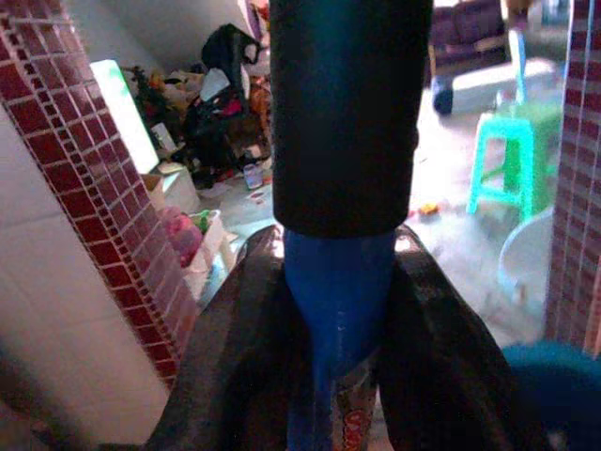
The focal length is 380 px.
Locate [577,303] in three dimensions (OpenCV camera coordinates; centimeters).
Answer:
(59.6, 17.8, 81.7)

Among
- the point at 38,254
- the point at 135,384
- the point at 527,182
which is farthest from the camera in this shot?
the point at 527,182

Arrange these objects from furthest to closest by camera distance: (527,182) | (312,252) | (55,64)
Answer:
(527,182), (55,64), (312,252)

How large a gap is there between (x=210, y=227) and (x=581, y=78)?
0.98m

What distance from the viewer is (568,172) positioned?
0.78 metres

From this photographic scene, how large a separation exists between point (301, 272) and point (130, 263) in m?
0.69

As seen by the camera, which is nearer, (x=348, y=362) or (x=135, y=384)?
(x=348, y=362)

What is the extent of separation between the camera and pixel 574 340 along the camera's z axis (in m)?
0.85

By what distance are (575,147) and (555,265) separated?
0.924 feet

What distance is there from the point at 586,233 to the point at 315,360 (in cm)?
88.8

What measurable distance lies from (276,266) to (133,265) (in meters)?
0.69

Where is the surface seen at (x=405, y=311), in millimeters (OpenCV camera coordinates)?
(18, 15, 65)

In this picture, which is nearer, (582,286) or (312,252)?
(312,252)

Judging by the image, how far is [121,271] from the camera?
26.91 inches

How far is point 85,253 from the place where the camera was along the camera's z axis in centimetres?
67.5

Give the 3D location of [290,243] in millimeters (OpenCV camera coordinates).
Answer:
(-2, 4, 64)

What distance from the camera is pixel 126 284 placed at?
69.7 cm

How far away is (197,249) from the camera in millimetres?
1076

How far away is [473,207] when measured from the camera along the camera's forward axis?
1.55 meters

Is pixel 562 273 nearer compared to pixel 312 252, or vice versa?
pixel 312 252

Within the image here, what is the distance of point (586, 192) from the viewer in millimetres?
734

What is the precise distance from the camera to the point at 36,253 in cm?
68.2

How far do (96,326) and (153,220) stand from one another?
240 mm
